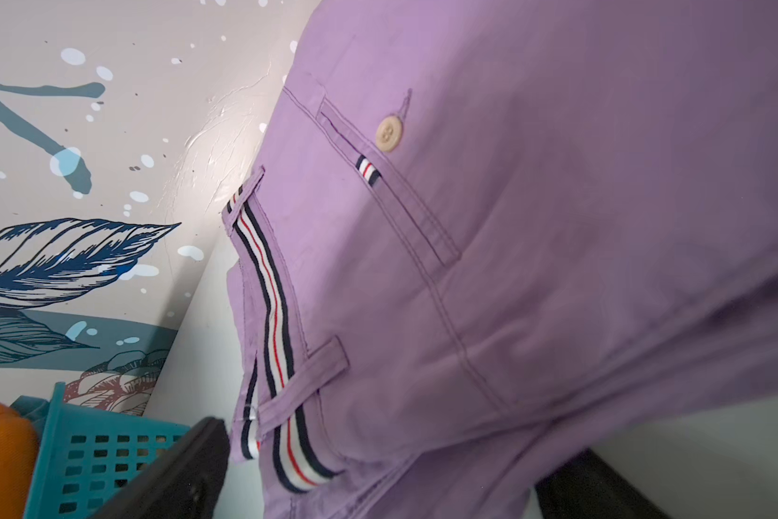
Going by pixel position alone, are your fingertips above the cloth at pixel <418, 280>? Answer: no
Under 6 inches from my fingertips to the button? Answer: yes
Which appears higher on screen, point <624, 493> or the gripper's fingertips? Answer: the gripper's fingertips
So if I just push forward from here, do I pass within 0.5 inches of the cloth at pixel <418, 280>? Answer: no
